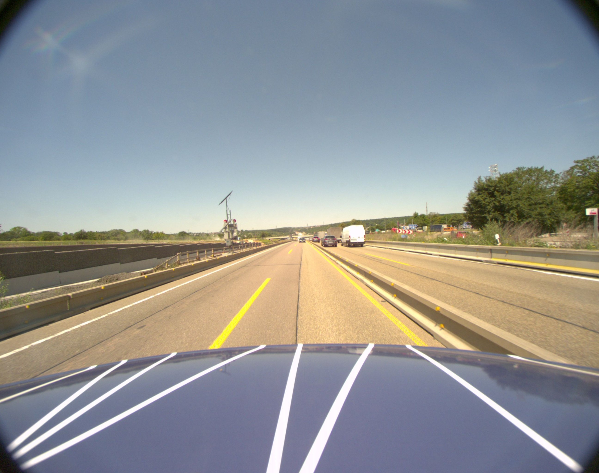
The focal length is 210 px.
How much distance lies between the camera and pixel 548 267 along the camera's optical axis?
7644 mm

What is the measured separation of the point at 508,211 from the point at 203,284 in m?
37.0

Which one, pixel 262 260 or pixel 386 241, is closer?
pixel 262 260

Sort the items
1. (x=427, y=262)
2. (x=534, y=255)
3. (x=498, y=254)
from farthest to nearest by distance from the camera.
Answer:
(x=427, y=262) > (x=498, y=254) > (x=534, y=255)

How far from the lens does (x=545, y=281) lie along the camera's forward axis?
22.1ft

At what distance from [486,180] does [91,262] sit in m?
63.5

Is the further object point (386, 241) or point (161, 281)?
point (386, 241)

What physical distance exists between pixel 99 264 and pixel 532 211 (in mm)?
66823

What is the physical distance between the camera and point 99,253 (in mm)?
37087

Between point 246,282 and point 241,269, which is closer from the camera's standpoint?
point 246,282

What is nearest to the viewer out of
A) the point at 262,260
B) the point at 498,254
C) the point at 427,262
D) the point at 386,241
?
the point at 498,254

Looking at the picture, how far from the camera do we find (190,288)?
298 inches

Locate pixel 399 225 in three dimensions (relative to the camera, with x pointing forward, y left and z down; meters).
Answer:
(26.67, -12.50, -1.72)

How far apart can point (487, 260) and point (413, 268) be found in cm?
369

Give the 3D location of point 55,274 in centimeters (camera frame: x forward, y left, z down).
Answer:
(3026, 3528, 511)

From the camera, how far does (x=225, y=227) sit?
19185 mm

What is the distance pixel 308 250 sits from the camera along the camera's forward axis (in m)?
24.1

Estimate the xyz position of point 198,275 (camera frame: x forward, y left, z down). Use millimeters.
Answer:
(10401, 5035, 1825)

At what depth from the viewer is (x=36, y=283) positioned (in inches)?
1105

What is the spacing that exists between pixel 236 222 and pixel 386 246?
15837 millimetres

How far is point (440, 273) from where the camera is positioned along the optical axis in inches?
336

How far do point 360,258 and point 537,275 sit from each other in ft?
26.9

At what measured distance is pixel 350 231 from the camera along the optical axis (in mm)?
25545
